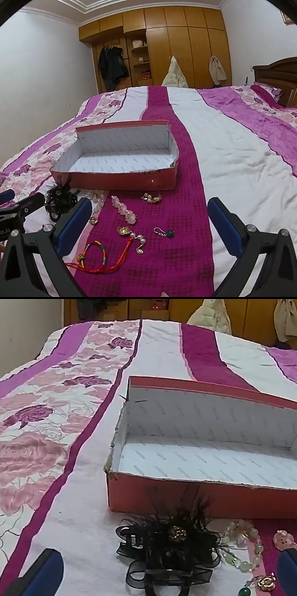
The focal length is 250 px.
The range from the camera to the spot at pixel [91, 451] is 31.7 centimeters.
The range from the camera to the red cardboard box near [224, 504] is 21.8 centimeters.
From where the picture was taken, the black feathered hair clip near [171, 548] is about 16.5 centimeters away.
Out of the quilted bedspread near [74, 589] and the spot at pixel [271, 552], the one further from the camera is the spot at pixel [271, 552].
